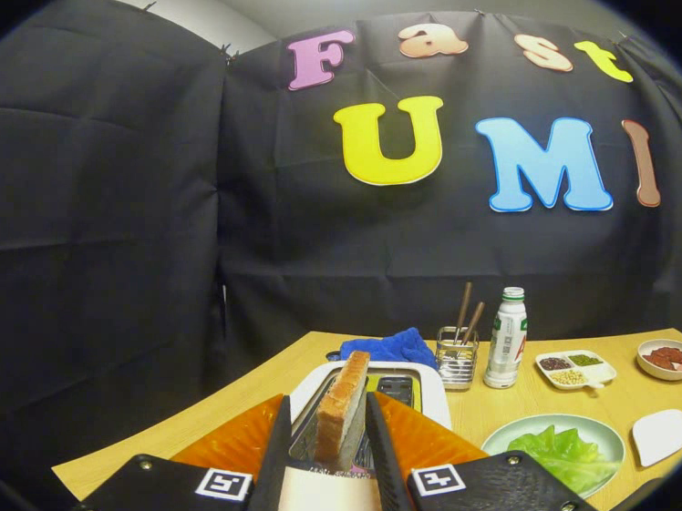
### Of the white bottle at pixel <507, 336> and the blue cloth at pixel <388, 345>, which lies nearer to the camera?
the white bottle

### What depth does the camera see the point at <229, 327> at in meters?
0.90 meters

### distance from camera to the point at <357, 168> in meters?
0.74 meters

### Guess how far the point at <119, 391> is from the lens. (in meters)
0.53 meters

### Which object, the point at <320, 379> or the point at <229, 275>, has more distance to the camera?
the point at <229, 275>

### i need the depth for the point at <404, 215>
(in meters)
0.71 meters

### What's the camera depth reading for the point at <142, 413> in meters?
0.58 meters

